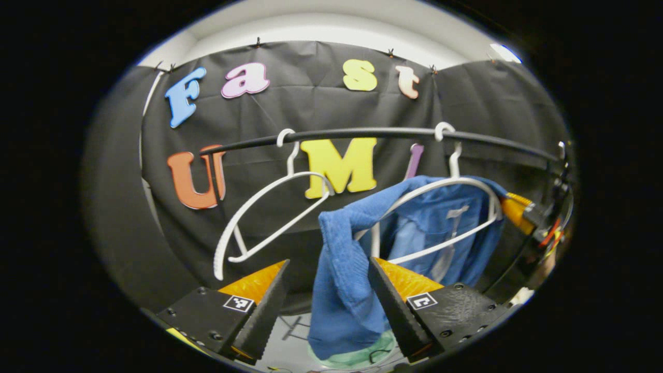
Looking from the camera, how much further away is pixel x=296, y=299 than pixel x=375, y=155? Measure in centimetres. 12.8
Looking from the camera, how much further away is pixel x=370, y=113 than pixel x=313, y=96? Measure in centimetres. 9.1
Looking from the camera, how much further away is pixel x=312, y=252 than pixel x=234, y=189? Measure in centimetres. 18.8
